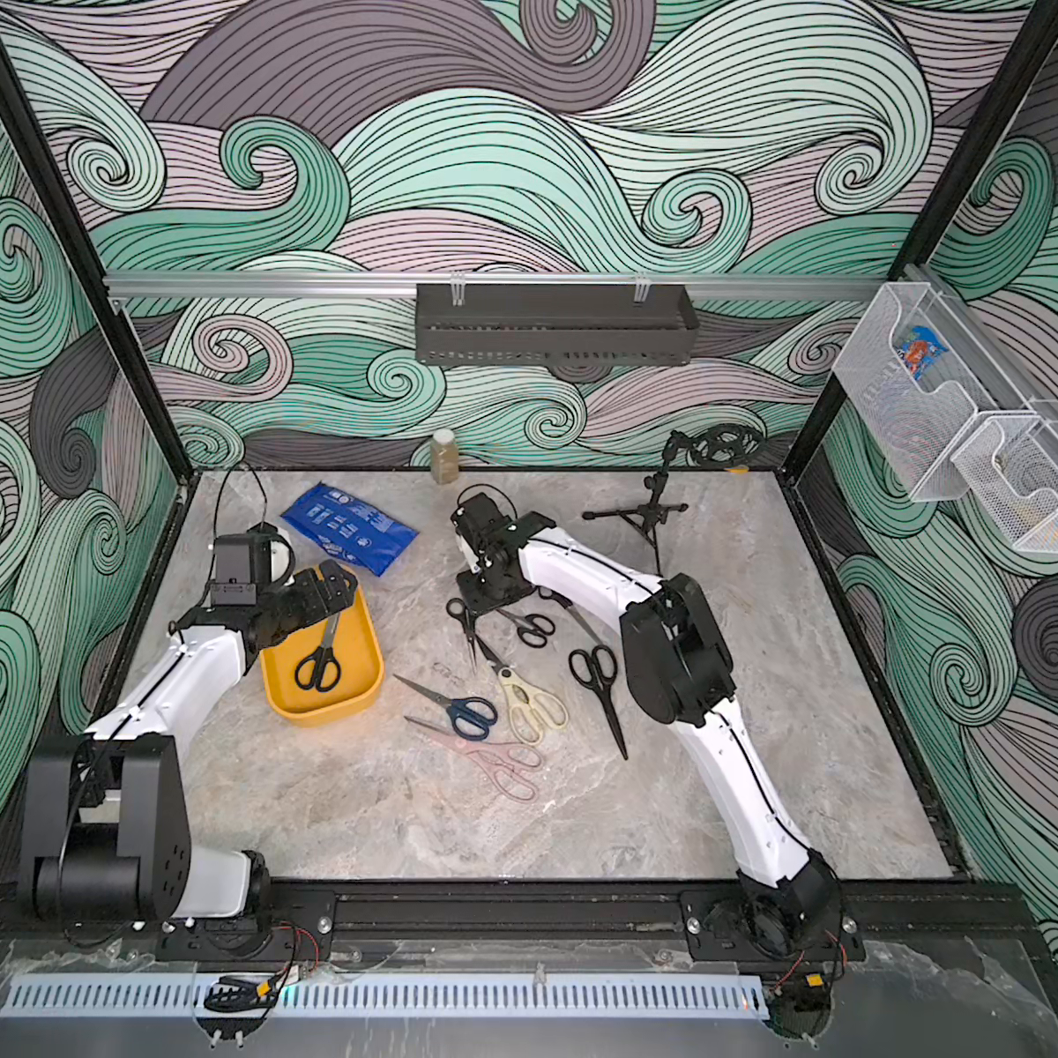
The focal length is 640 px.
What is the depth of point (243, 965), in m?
0.71
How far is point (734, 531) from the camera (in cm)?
114.9
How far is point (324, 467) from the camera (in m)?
1.29
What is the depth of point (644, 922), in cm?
75.9
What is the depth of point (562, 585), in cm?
73.2
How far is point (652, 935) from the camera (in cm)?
74.8
